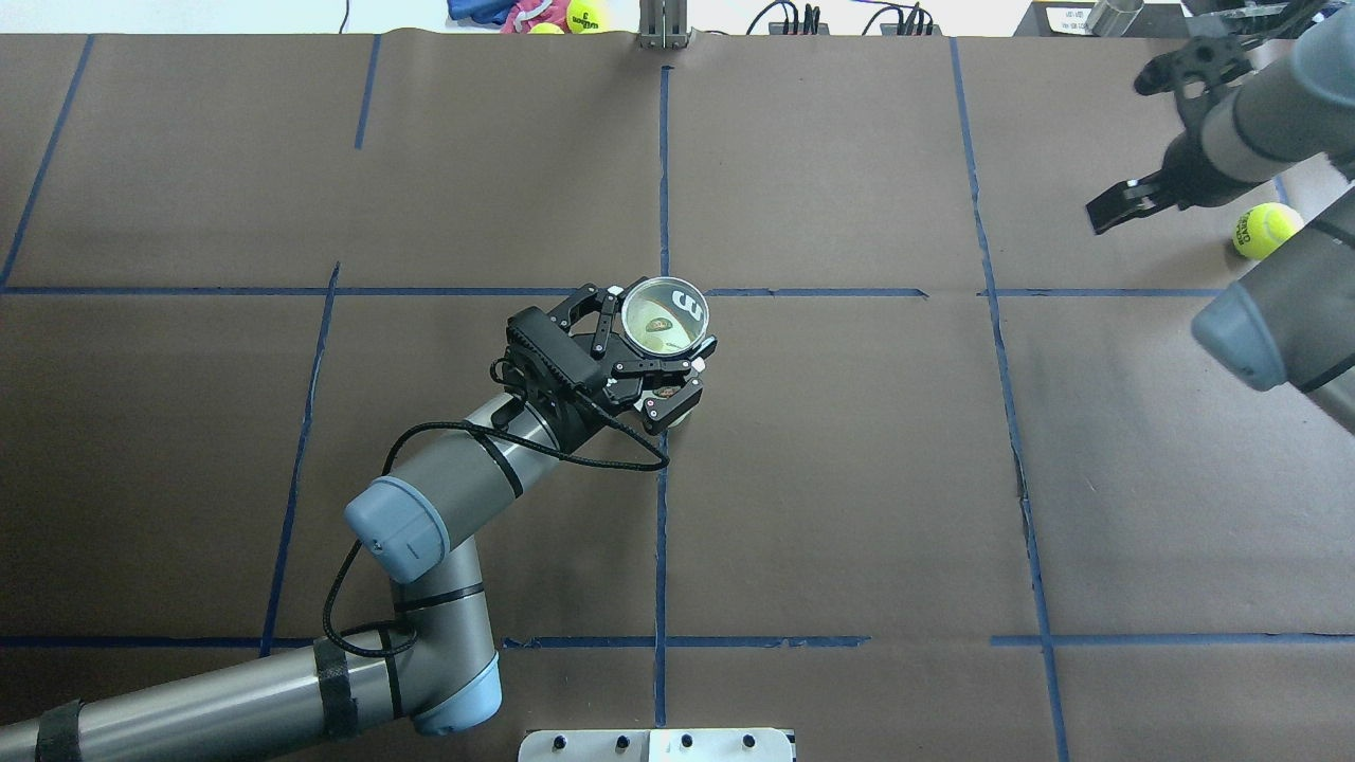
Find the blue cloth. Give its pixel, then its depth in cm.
(497, 11), 116.4 cm
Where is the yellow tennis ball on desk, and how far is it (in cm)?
(583, 16), 112.3 cm
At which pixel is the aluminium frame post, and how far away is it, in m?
(663, 25), 0.994 m
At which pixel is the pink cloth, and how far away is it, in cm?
(557, 14), 114.8 cm
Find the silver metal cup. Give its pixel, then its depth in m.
(1108, 18), 1.067 m
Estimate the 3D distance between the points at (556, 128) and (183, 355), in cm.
52.6
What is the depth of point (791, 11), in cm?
111.3
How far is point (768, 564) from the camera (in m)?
0.785
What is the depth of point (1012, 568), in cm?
78.7
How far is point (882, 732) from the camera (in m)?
0.731
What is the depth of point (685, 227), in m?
0.933
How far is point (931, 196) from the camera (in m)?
0.944
